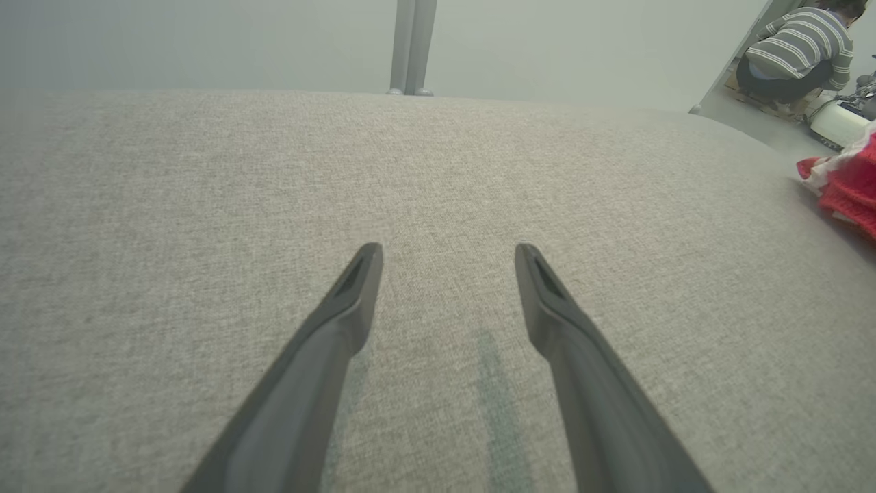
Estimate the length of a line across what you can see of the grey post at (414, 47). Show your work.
Real span ~ 6.0 cm
Edges: (393, 46), (429, 48)
Span in the image = sqrt((429 - 393)**2 + (48 - 46)**2) = 36 px
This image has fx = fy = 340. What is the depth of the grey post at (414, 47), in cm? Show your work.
Distance = focal length * real span / span in the image = 340 * 6.0 / 36 = 56.7 cm
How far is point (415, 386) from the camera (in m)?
0.11
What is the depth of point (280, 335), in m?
0.11
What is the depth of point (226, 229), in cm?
13.3
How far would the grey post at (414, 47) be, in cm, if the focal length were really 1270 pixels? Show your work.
Distance = focal length * real span / span in the image = 1270 * 6.0 / 36 = 211.7 cm
